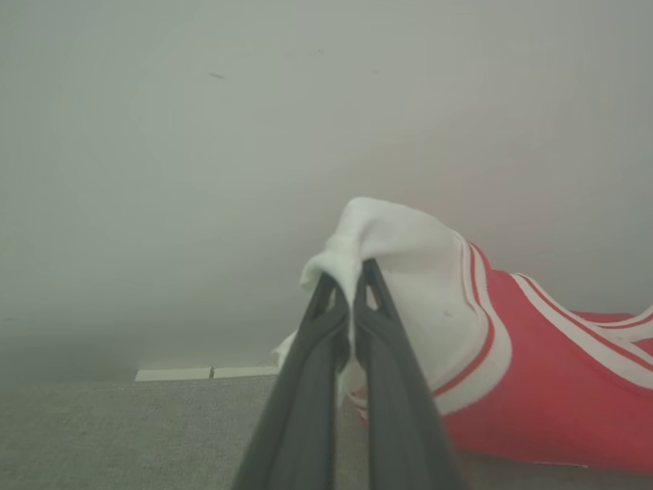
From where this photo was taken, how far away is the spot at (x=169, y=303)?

Estimated at 381 mm.

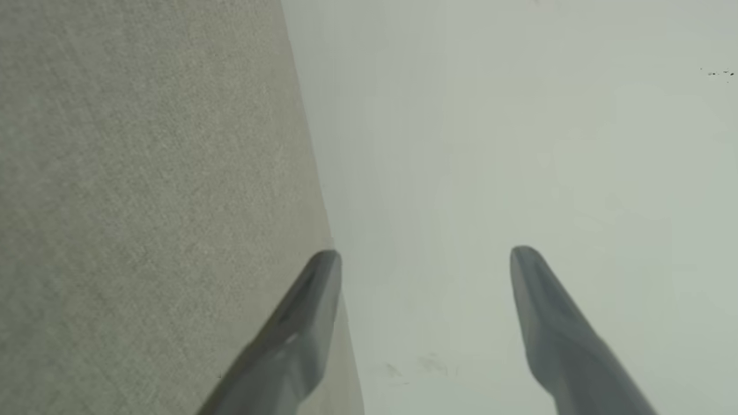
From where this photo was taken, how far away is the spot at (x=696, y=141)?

Estimated at 565 mm.

